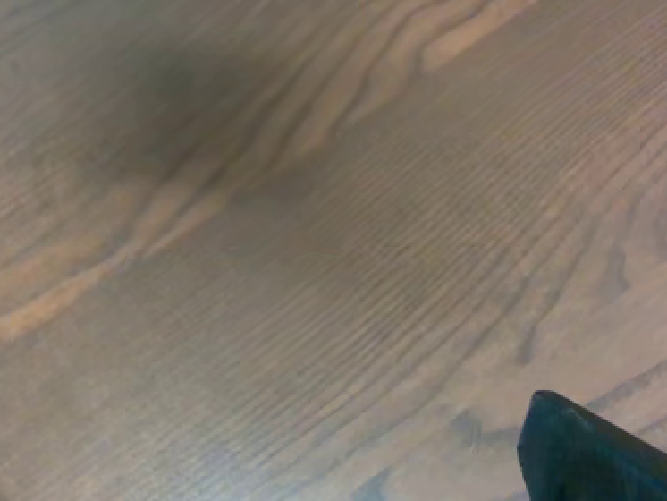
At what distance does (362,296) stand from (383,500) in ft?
0.373

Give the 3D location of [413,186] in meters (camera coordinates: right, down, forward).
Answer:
(0.049, -0.041, 0.382)

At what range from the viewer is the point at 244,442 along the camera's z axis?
0.334 metres

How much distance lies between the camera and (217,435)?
1.093 ft

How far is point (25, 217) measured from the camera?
1.157ft

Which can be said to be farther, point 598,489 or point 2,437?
point 2,437

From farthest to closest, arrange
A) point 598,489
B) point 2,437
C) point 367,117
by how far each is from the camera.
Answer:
1. point 367,117
2. point 2,437
3. point 598,489

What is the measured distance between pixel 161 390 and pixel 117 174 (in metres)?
0.143

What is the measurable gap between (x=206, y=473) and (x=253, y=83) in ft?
0.821

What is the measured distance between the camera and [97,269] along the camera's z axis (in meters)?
0.349

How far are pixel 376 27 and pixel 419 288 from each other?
0.608ft

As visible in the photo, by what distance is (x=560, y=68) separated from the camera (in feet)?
1.354

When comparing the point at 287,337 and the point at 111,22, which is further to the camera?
the point at 111,22

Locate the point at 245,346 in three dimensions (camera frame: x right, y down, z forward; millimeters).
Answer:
(-53, 57, 347)

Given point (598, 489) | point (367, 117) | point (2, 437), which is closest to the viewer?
point (598, 489)

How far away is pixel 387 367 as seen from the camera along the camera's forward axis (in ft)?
1.157

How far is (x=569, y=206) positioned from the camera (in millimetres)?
388

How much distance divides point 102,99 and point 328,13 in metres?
0.171

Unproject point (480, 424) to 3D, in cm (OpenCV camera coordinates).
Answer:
(8.0, 9.8, 35.0)

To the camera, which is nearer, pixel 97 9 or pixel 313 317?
pixel 313 317

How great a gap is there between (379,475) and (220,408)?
96mm

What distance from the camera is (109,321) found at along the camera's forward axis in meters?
0.342

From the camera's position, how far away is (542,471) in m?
0.097
